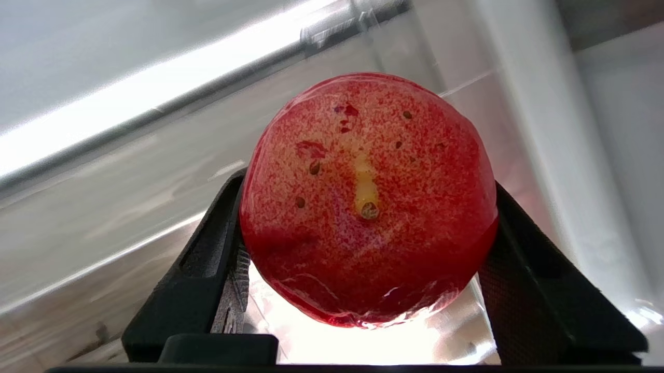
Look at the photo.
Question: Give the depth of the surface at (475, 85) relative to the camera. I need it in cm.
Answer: Looks like 18.7 centimetres.

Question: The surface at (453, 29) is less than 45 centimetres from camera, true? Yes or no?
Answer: yes

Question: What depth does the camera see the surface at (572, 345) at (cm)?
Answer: That's 6.2 centimetres.

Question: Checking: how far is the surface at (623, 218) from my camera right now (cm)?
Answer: I'd say 15.2 centimetres.

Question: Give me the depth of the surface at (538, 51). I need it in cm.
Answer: Approximately 14.0 centimetres.

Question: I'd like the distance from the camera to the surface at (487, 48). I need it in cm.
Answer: It's roughly 16.5 centimetres from the lens.

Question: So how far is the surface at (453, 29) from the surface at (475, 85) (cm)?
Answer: Around 3.3 centimetres, point to point.

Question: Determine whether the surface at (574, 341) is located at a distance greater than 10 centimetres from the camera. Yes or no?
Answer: no

